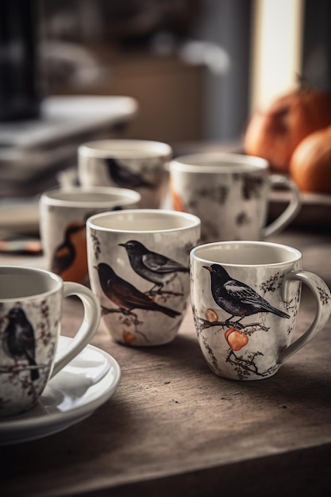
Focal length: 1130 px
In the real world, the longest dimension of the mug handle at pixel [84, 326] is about 6.5 cm.
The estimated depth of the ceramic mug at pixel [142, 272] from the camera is 85.2 cm.
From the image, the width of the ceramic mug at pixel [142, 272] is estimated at 7.5 cm.
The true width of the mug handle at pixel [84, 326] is 3.0 cm.
